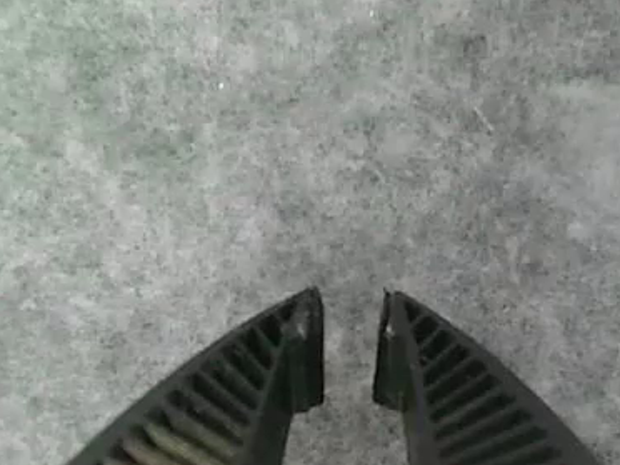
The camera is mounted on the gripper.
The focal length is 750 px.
Query: What is the depth value of the point at x=227, y=300?
Result: Around 5.4 inches
Query: Say the depth of the point at x=342, y=324.
Result: Around 5.4 inches
Query: Which one is closer to the lens, the point at x=277, y=420 or the point at x=107, y=149, in this image?
Result: The point at x=277, y=420
Query: Camera-to-point at x=484, y=54 range?
Result: Around 5.5 inches
Query: How far is the point at x=227, y=300 away from the point at x=277, y=420?
Result: Around 1.4 inches
